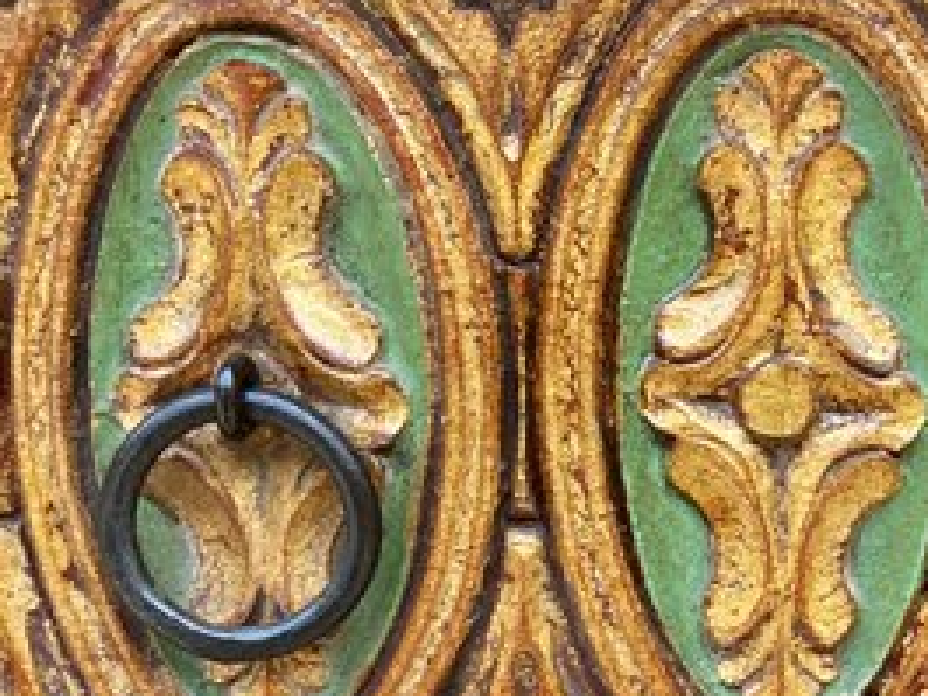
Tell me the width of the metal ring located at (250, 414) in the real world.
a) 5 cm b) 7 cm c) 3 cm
a
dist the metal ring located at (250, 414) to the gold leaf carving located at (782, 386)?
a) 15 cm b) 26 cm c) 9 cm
c
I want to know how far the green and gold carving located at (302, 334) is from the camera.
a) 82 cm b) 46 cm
b
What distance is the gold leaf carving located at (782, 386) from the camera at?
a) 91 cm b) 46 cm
b
